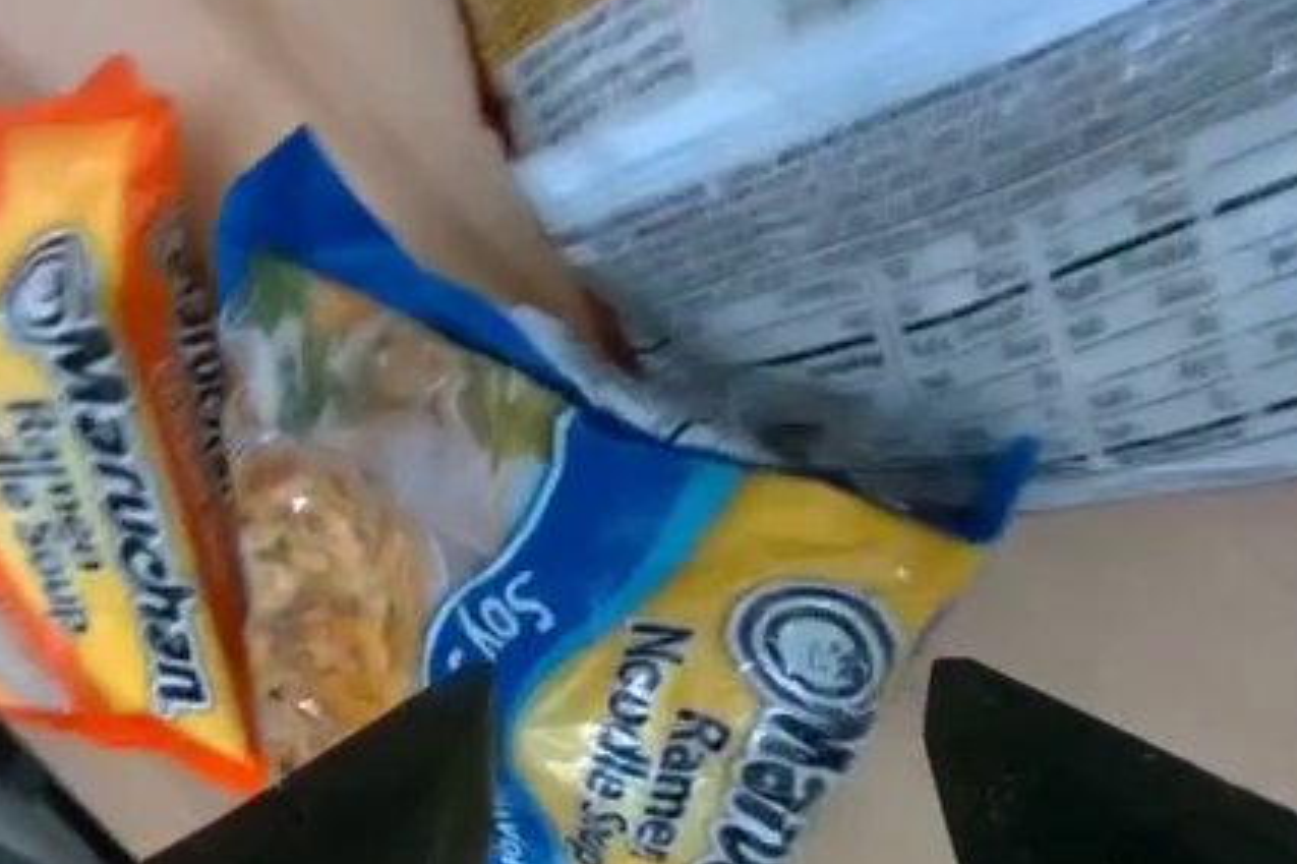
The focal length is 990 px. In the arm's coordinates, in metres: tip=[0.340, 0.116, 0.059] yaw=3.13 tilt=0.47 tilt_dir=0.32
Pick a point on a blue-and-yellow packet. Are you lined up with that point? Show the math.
Blue-and-yellow packet: pixel (672, 737)
Where the gripper would land: (740, 648)
Gap right in the picture ≈ -0.008 m
Gap up in the picture ≈ -0.015 m
Picture right, in the arm's axes = (cos(yaw), sin(yaw)) = (cos(3.13), sin(3.13)) = (-1.000, 0.012)
Picture up, in the arm's axes = (-sin(yaw), cos(yaw)) = (-0.012, -1.000)
Move = gap right × picture right + gap up × picture up = -0.008 × (-1.000, 0.012) + (-0.015) × (-0.012, -1.000) = (0.008, 0.015) m
Target = tip + move = (0.340, 0.116) + (0.008, 0.015) = (0.348, 0.131) m
Length of the move = √(0.008² + 0.015²) = 0.017 m
Lined up (within 0.02 m)? 0.017 < 0.02, so yes
